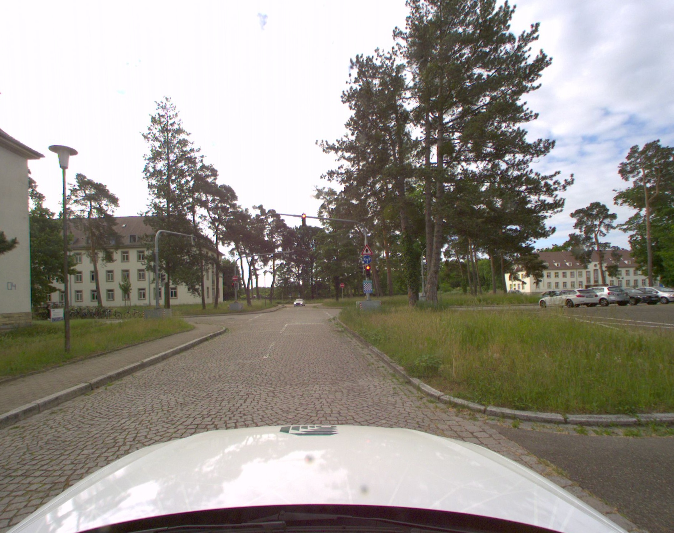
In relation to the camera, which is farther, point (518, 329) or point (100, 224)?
point (100, 224)

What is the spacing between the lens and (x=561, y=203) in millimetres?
22697

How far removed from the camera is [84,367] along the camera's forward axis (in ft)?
24.0

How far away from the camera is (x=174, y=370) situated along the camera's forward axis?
295 inches

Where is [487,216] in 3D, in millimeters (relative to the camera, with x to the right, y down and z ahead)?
(9818, -3160, 24519)

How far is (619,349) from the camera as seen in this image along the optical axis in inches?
251

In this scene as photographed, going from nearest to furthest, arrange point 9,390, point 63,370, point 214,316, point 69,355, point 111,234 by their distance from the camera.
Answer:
point 9,390 → point 63,370 → point 69,355 → point 214,316 → point 111,234

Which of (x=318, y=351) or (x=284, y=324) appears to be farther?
(x=284, y=324)

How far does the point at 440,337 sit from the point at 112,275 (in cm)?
6791

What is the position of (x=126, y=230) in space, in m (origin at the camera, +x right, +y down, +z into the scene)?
(-41.62, -6.95, 65.35)

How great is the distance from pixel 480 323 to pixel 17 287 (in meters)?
27.4

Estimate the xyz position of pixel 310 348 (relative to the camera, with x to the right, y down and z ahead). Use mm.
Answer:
(-840, 2433, 10208)

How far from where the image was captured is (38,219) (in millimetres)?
33545

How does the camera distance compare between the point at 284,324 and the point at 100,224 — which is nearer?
the point at 284,324

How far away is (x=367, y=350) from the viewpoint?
33.9ft

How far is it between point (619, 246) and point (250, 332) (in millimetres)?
96601

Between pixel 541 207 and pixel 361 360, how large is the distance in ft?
63.8

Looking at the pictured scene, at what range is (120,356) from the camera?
29.2ft

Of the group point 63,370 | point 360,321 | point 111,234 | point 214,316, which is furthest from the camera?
point 111,234

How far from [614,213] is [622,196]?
14.8 metres

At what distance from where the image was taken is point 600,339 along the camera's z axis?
680 cm

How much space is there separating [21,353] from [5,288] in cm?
1903

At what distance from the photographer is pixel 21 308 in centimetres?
2107
